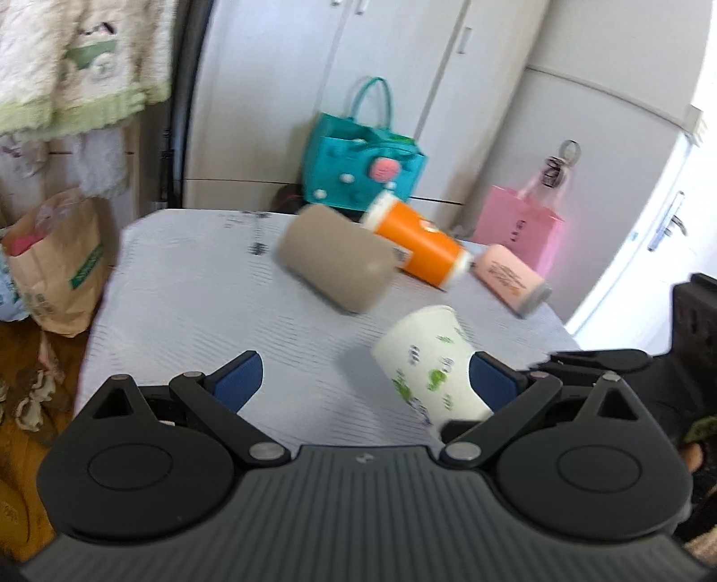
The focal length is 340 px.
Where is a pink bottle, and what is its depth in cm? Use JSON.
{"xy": [504, 273], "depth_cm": 44.4}
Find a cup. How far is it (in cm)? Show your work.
Location: (437, 259)
Edges: (368, 208), (458, 278)
Apparent size = sqrt((458 - 368)^2 + (278 - 208)^2) = 114 px
True size: about 13.8 cm
Distance from the camera = focal length * true size / apparent size = 340 * 13.8 / 114 = 41.2 cm
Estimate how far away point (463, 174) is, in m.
1.22
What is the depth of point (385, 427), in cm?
24.7
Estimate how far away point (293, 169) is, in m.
0.94
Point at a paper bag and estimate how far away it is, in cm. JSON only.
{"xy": [78, 273], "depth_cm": 67.0}
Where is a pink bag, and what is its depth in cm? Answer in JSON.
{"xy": [521, 221], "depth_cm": 99.0}
